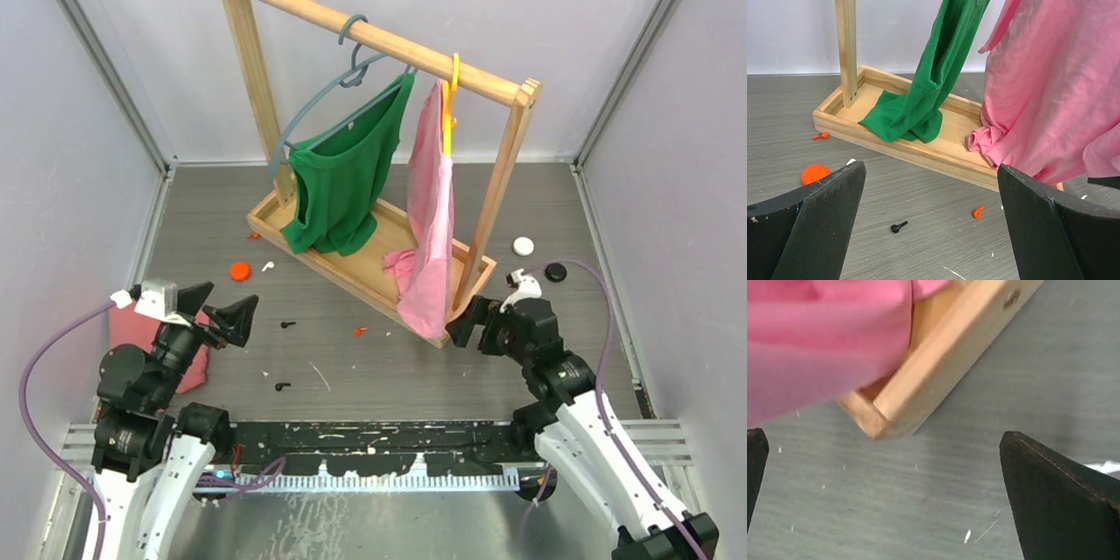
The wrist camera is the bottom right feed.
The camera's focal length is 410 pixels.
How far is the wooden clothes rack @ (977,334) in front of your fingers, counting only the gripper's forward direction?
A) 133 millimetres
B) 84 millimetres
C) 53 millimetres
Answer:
B
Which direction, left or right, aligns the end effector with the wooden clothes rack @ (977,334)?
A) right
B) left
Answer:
A
